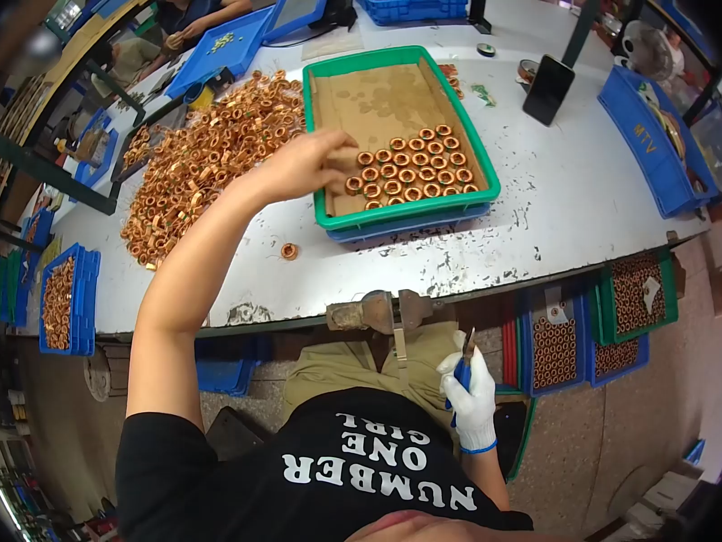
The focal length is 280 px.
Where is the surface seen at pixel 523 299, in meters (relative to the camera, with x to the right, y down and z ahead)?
(0.573, 0.100, 0.856)

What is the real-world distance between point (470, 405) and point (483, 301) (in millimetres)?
852

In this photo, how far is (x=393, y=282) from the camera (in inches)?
16.65

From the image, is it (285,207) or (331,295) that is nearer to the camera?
(331,295)

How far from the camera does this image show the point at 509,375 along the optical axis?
0.93 m

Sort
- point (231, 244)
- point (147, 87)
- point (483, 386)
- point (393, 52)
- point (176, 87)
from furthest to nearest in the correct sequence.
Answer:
point (147, 87), point (176, 87), point (393, 52), point (483, 386), point (231, 244)

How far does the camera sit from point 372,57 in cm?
43.1

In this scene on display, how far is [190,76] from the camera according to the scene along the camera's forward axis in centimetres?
70.2

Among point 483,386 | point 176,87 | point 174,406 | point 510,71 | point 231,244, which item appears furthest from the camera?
point 176,87

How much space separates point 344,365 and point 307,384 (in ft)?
0.31

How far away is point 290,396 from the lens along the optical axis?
22.33 inches

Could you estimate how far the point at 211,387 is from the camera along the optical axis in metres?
0.86

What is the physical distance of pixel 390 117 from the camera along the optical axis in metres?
0.42

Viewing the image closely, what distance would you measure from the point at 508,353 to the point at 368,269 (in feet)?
2.71

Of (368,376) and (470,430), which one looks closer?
(470,430)

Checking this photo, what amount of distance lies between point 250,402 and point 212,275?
1.13 m

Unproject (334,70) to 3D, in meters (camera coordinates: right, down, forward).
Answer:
(-0.049, -0.404, 0.451)

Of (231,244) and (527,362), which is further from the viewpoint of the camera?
(527,362)

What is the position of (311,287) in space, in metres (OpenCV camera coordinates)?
(-0.078, 0.026, 0.439)

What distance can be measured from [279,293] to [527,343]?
0.79 meters

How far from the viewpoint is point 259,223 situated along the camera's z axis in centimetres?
48.7

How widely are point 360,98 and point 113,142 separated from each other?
1086 millimetres

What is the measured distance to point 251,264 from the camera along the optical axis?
46.7 cm
